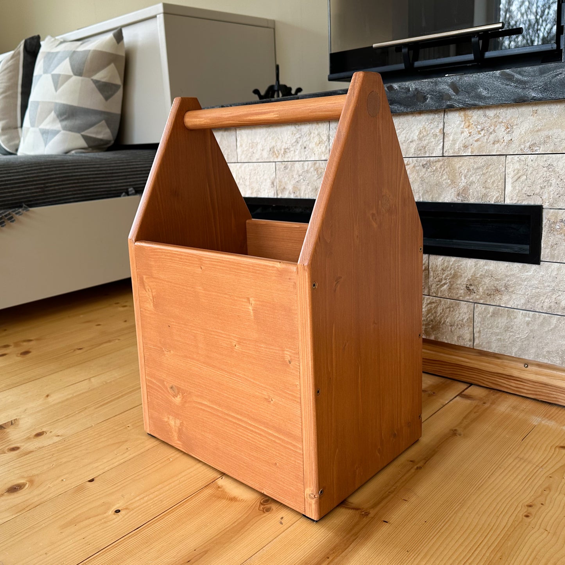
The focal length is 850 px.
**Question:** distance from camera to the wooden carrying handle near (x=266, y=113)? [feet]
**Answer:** In camera coordinates, the wooden carrying handle near (x=266, y=113) has a depth of 4.0 ft.

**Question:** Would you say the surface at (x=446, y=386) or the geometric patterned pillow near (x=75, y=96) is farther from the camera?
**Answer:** When the surface at (x=446, y=386) and the geometric patterned pillow near (x=75, y=96) are compared by camera distance, the farther is the geometric patterned pillow near (x=75, y=96).

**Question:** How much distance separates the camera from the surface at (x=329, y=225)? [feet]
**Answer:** Looking through the camera, the surface at (x=329, y=225) is about 3.6 ft away.

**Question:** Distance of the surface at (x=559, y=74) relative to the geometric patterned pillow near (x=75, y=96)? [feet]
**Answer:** The Euclidean distance from the geometric patterned pillow near (x=75, y=96) to the surface at (x=559, y=74) measures 4.7 ft.

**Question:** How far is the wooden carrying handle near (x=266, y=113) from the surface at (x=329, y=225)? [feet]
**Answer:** The actual distance between the wooden carrying handle near (x=266, y=113) and the surface at (x=329, y=225) is close to 0.7 ft.

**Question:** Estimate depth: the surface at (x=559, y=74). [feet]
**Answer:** The range from the camera to the surface at (x=559, y=74) is 4.3 ft.

